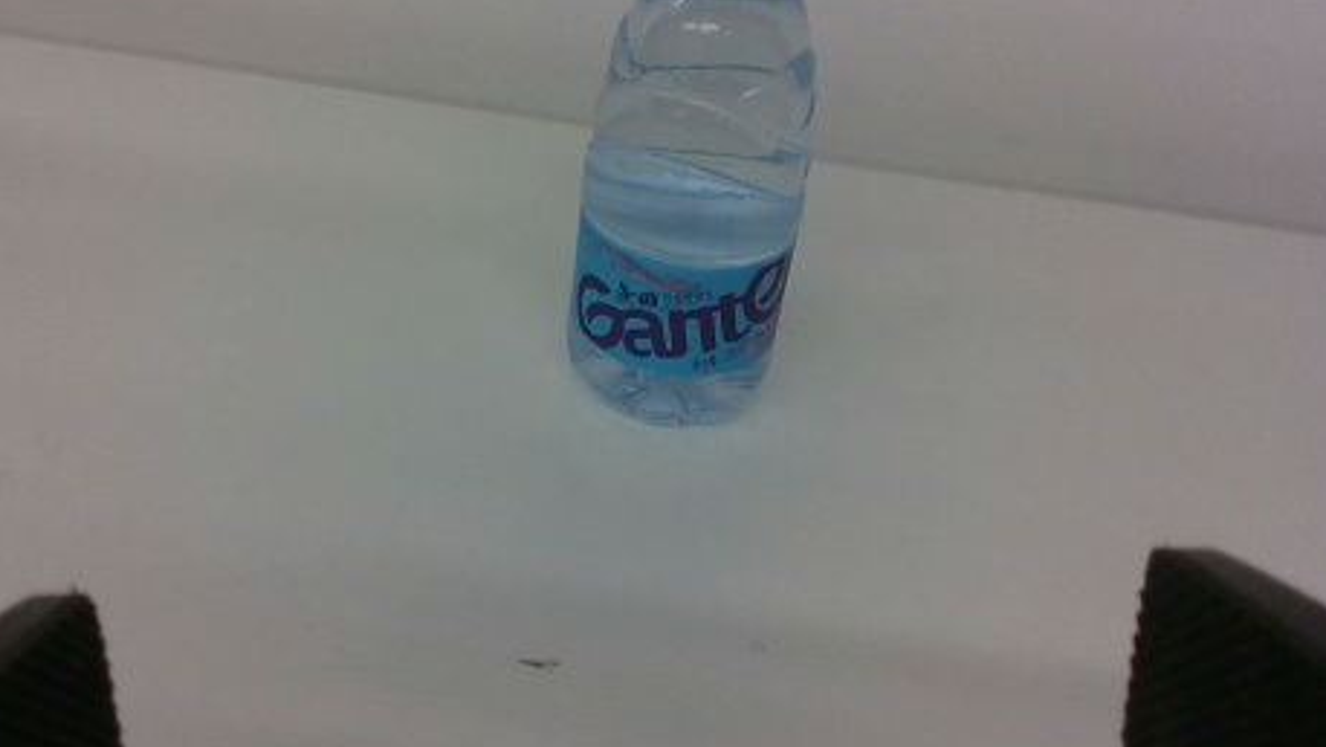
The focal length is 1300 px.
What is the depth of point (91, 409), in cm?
37.9
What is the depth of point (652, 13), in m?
0.34
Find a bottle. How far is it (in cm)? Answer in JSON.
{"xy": [696, 166], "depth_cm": 34.3}
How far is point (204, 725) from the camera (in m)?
0.29
